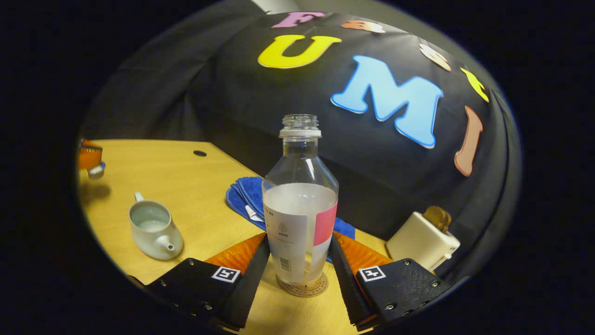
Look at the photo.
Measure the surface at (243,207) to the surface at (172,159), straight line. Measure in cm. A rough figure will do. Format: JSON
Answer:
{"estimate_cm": 34}
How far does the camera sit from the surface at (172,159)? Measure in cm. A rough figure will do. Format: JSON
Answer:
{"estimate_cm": 37}
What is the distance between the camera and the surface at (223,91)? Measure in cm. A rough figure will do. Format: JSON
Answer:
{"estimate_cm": 52}
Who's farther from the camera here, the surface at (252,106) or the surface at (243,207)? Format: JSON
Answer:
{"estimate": "surface at (252,106)"}
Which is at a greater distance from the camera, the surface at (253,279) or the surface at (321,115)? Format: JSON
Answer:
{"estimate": "surface at (321,115)"}
